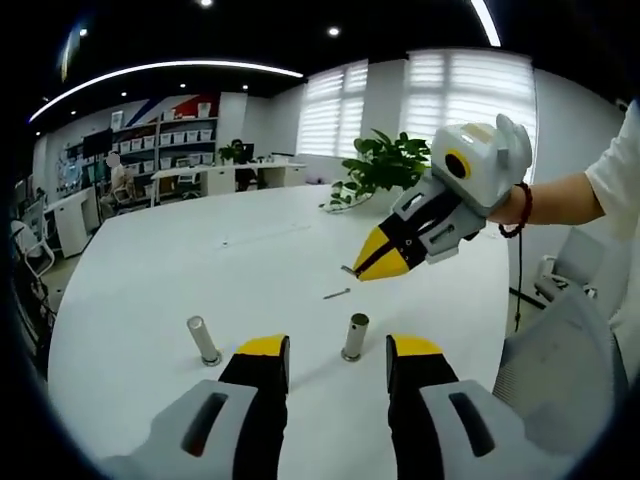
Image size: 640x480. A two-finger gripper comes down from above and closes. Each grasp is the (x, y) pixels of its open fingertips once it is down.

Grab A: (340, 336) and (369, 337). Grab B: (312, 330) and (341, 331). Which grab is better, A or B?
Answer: A

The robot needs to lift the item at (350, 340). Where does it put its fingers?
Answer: [[337, 333], [373, 341]]

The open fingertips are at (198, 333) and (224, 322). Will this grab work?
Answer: No

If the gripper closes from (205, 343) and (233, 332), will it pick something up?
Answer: No

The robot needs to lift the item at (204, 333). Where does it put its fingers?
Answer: [[187, 347], [219, 335]]

